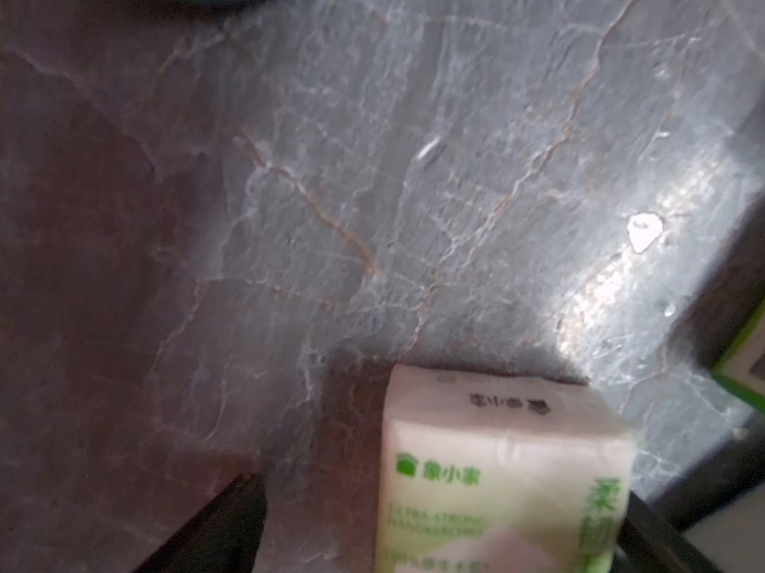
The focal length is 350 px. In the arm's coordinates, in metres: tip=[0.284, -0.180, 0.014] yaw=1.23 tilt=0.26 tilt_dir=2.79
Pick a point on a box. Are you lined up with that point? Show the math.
Box: pixel (508, 458)
Spot straight below the gripper: (422, 488)
Gap right in the picture ≈ 0.016 m
Gap up in the picture ≈ 0.026 m
Picture right, in the arm's axes = (cos(yaw), sin(yaw)) = (cos(1.23), sin(1.23)) = (0.334, 0.942)
Picture up, in the arm's axes = (-sin(yaw), cos(yaw)) = (-0.942, 0.334)
Move = gap right · picture right + gap up · picture up = 0.016 · (0.334, 0.942) + 0.026 · (-0.942, 0.334) = (-0.019, 0.024) m
New position = tip + move = (0.284, -0.180) + (-0.019, 0.024) = (0.265, -0.156) m
Length of the move = √((-0.019)² + 0.024²) = 0.031 m
Lined up (within 0.02 m)? 0.031 ≥ 0.02, so no
